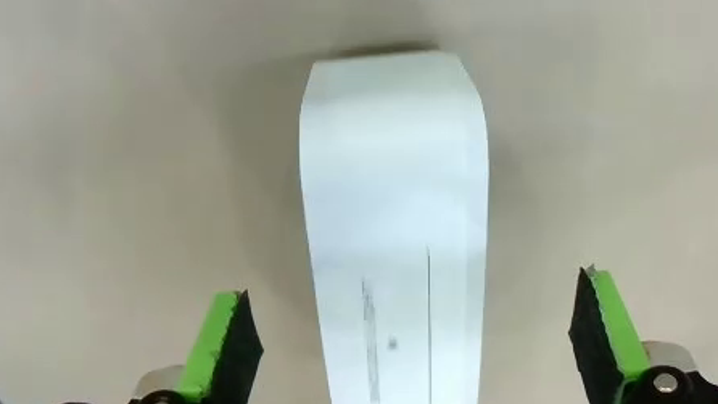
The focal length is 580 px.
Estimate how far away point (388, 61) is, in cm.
18.7
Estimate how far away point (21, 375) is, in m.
0.26
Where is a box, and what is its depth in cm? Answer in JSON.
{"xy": [393, 243], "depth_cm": 14.8}
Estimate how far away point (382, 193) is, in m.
0.14
